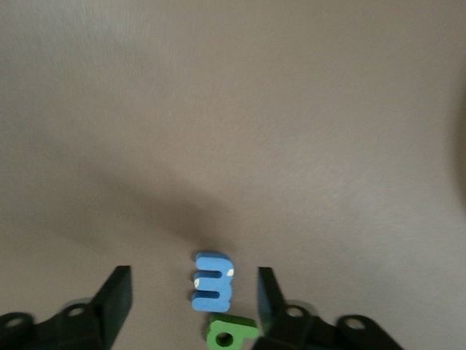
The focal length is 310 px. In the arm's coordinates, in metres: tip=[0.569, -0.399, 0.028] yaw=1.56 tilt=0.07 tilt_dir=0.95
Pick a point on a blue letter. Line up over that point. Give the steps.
Blue letter: at (212, 281)
Spot straight below the gripper: (193, 265)
Error right in the picture ≈ 0.011 m
Error up in the picture ≈ -0.008 m
Picture right, in the arm's axes = (cos(yaw), sin(yaw)) = (cos(1.56), sin(1.56)) = (0.011, 1.000)
Picture up, in the arm's axes = (-sin(yaw), cos(yaw)) = (-1.000, 0.011)
Move = error right · picture right + error up · picture up = 0.011 · (0.011, 1.000) + (-0.008) · (-1.000, 0.011) = (0.008, 0.011) m
Goal = tip + move = (0.569, -0.399) + (0.008, 0.011) = (0.577, -0.388) m
Length of the move = √(0.008² + 0.011²) = 0.014 m
Lined up before the move (within 0.02 m)? 0.014 < 0.02, so yes
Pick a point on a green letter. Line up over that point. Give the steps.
Green letter: at (231, 332)
Spot straight below the gripper: (193, 265)
Error right in the picture ≈ 0.022 m
Error up in the picture ≈ -0.044 m
Picture right, in the arm's axes = (cos(yaw), sin(yaw)) = (cos(1.56), sin(1.56)) = (0.011, 1.000)
Picture up, in the arm's axes = (-sin(yaw), cos(yaw)) = (-1.000, 0.011)
Move = error right · picture right + error up · picture up = 0.022 · (0.011, 1.000) + (-0.044) · (-1.000, 0.011) = (0.044, 0.022) m
Goal = tip + move = (0.569, -0.399) + (0.044, 0.022) = (0.613, -0.377) m
Length of the move = √(0.044² + 0.022²) = 0.049 m
Lined up before the move (within 0.02 m)? 0.049 ≥ 0.02, so no
